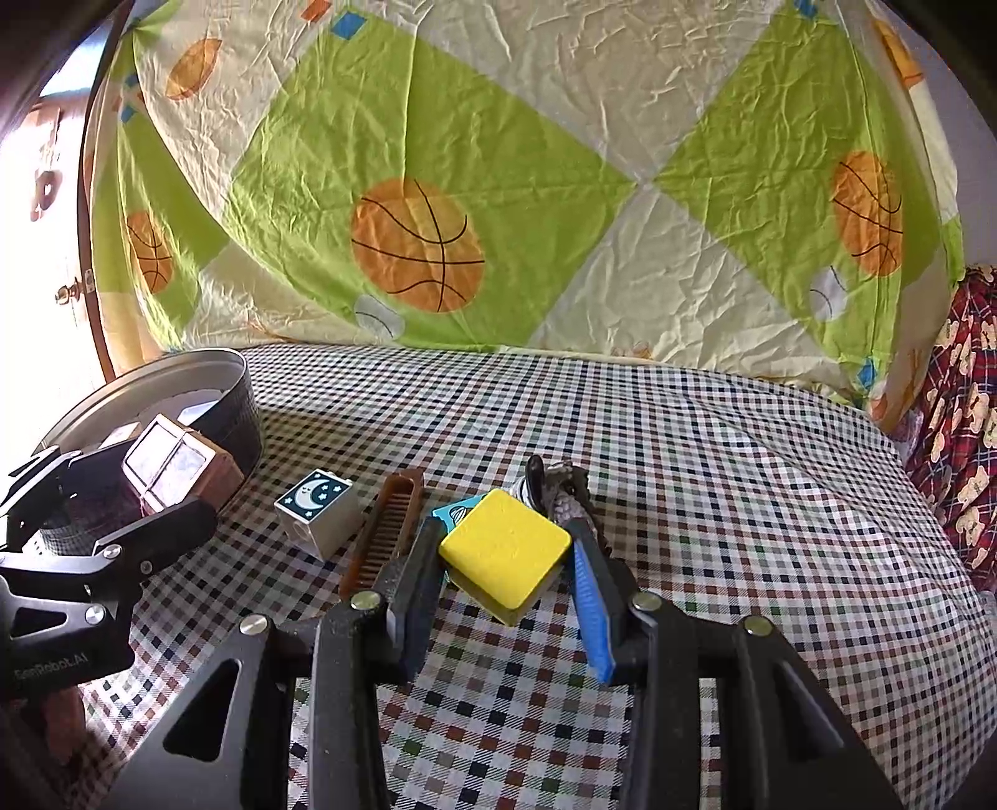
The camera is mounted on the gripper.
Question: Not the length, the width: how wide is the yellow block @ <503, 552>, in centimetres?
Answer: 3.1 cm

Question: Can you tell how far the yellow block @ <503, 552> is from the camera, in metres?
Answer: 0.102 m

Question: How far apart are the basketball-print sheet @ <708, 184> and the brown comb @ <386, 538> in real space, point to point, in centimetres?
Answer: 42.1 cm

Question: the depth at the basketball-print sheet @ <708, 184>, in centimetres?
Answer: 28.9 cm

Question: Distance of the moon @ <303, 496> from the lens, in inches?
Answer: 7.4 in

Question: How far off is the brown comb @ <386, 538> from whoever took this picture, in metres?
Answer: 0.192 m

